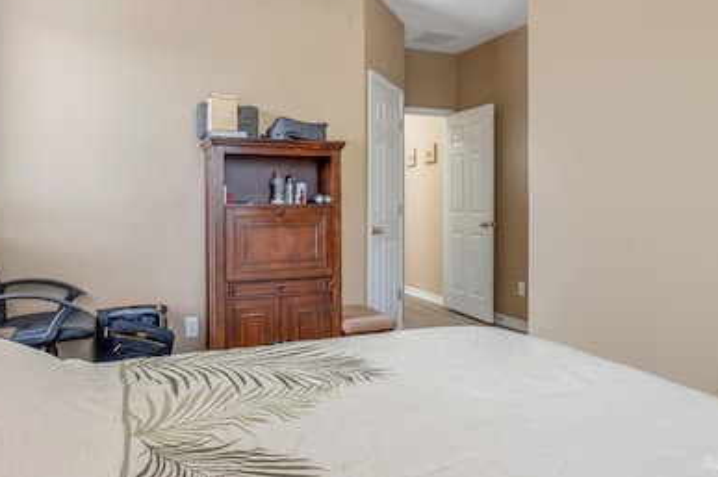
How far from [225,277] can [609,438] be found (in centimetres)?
255

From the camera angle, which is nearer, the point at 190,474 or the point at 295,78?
the point at 190,474

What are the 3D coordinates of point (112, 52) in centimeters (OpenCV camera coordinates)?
(-157, -119, 333)

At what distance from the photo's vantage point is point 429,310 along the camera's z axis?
5.92 m

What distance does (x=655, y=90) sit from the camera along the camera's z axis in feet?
9.49

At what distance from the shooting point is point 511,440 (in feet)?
3.52

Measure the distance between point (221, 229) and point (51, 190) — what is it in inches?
42.6

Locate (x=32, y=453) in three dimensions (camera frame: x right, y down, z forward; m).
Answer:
(-0.57, 0.38, 0.94)

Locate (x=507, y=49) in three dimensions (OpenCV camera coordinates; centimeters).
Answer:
(144, -184, 503)

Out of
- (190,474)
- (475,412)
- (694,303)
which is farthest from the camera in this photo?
(694,303)

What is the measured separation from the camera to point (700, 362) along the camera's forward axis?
8.95ft

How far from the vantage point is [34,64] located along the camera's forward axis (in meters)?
3.18

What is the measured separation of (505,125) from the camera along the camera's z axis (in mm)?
5118

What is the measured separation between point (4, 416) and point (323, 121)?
10.3 feet

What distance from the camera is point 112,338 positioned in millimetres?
3061

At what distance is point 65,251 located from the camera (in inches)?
130

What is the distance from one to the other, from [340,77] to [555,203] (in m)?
1.81

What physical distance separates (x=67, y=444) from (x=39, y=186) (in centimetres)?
273

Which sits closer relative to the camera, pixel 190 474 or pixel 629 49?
pixel 190 474

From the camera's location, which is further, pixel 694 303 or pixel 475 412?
pixel 694 303

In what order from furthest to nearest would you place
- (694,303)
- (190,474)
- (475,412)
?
(694,303)
(475,412)
(190,474)

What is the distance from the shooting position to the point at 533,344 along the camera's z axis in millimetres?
1761

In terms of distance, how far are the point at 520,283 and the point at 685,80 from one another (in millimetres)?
2594
